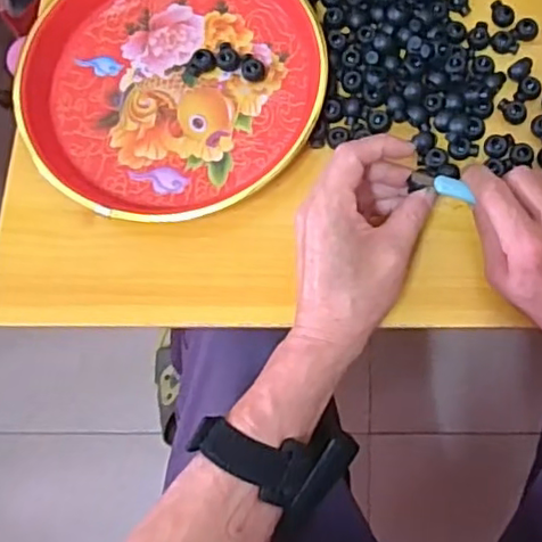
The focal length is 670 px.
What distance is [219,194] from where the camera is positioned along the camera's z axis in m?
0.49

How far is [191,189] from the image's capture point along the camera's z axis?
493 mm

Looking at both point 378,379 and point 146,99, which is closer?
point 146,99

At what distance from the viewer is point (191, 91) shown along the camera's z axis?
1.652 feet

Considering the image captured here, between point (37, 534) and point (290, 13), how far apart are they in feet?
2.38

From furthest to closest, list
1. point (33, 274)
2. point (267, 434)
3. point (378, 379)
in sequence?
point (378, 379) > point (33, 274) > point (267, 434)

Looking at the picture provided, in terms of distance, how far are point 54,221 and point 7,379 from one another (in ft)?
1.85

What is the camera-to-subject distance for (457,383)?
0.88 meters

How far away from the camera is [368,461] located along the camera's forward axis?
0.89m

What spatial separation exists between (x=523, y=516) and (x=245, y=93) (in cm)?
37.8

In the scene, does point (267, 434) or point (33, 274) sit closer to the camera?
point (267, 434)

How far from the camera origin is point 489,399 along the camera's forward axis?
855mm

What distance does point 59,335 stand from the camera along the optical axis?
3.259 feet

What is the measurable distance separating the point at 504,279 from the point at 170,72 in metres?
0.29

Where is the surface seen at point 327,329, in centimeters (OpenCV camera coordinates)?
(3.6, 3.3, 40.8)

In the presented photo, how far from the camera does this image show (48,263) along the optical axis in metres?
0.50

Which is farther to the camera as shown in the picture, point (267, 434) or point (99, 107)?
point (99, 107)

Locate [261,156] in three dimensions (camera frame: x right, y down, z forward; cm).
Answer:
(-0.5, -8.5, 48.8)

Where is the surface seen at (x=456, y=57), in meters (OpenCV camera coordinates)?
(0.135, -0.157, 0.458)

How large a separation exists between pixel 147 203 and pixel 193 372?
124mm

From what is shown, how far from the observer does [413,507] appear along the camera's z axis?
34.25 inches

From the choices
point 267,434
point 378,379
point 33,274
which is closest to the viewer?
point 267,434

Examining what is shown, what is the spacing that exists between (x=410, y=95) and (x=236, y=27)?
5.82 inches
